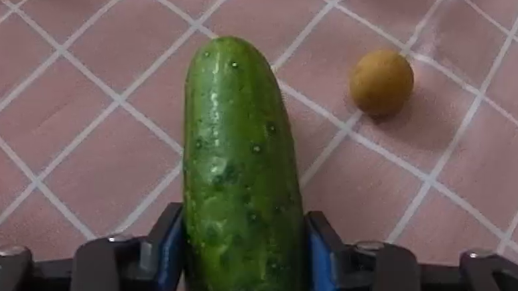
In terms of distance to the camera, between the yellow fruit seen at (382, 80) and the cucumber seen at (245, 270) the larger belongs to the yellow fruit.
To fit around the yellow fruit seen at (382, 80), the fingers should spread 0.024 m.
